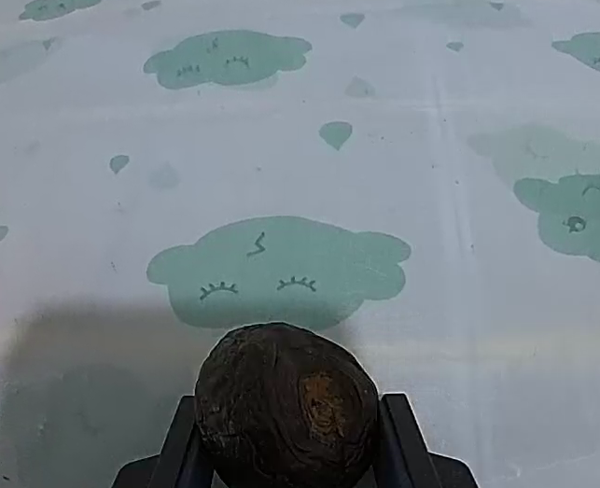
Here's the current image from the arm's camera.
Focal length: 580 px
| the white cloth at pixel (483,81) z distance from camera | 21.7 centimeters |
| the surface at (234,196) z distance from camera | 18.0 centimeters |
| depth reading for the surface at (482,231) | 16.3 centimeters |
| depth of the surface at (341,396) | 10.3 centimeters |
